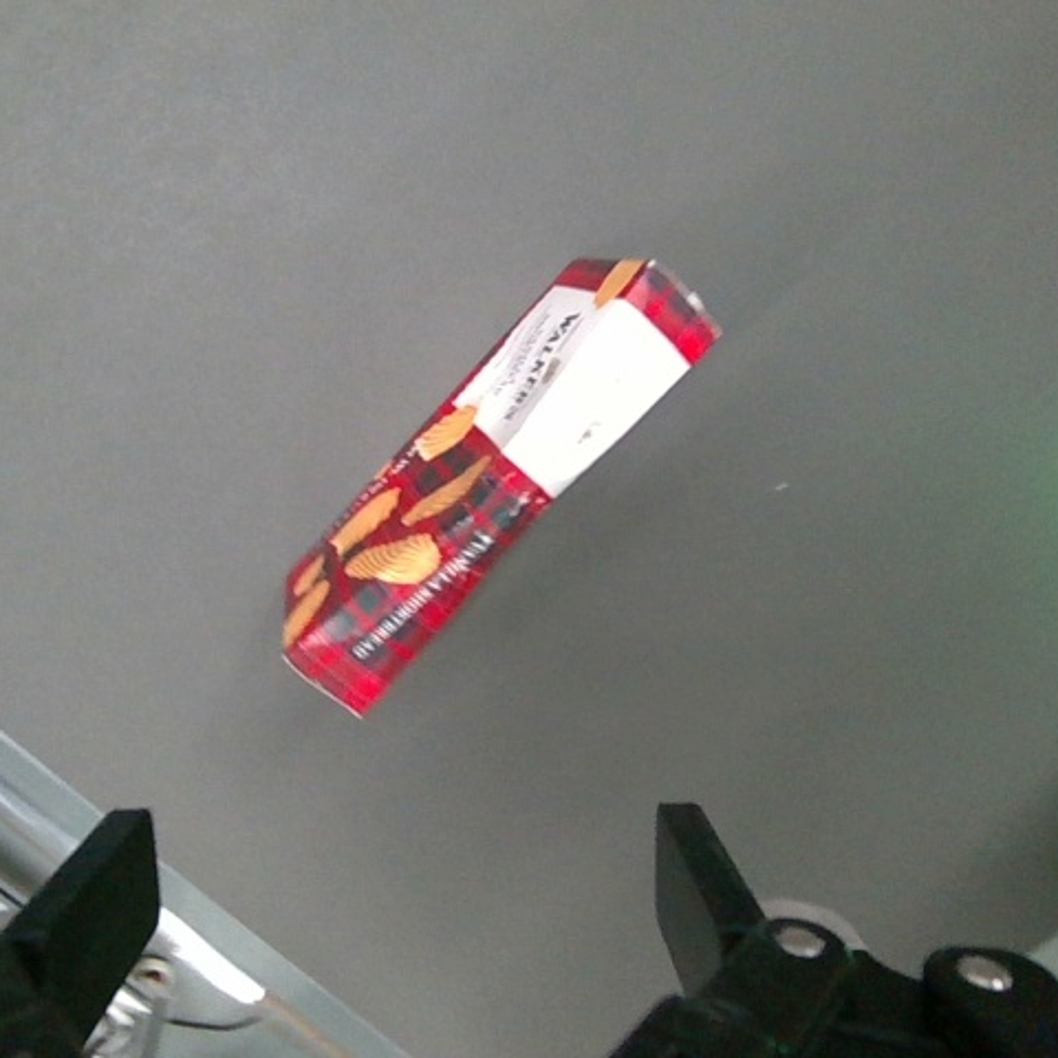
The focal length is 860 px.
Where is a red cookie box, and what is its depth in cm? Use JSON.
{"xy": [488, 481], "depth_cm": 33.2}
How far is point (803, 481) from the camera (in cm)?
46.8
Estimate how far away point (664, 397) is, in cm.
44.2
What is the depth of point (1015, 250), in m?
0.448
